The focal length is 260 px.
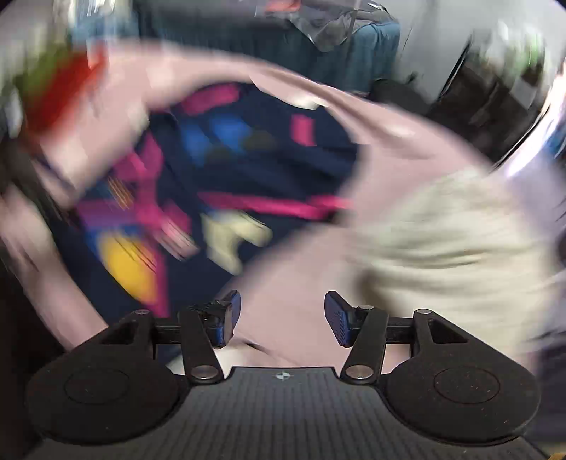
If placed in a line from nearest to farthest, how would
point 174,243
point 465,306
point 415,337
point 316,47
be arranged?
1. point 415,337
2. point 465,306
3. point 174,243
4. point 316,47

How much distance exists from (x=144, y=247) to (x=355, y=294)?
12.30 inches

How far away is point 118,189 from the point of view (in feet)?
1.347

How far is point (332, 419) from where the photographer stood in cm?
4.2

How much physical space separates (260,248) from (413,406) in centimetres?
33.1

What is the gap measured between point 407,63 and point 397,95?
416mm

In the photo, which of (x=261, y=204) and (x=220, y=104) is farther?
(x=220, y=104)

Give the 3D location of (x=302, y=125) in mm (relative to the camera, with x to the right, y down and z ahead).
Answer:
(39, -202, 482)

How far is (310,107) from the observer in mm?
536

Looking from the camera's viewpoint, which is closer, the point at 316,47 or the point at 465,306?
the point at 465,306

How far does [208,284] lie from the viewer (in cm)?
33.7

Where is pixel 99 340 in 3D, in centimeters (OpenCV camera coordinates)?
(-5.5, 3.3, 6.0)

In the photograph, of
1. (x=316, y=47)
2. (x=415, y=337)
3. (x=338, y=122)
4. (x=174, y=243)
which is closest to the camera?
(x=415, y=337)

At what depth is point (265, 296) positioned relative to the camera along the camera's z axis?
13.06 inches

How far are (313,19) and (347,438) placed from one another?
3.472 ft

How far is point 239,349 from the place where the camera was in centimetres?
29.6

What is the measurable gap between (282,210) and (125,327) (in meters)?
0.328

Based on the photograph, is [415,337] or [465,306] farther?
[465,306]

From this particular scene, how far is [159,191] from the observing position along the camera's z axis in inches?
16.12

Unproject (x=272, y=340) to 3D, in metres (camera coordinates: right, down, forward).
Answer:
(-0.013, 0.134, 0.303)

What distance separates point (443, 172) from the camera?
40.9 centimetres

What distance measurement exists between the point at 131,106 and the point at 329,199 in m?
0.535

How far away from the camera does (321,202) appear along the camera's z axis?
1.321ft
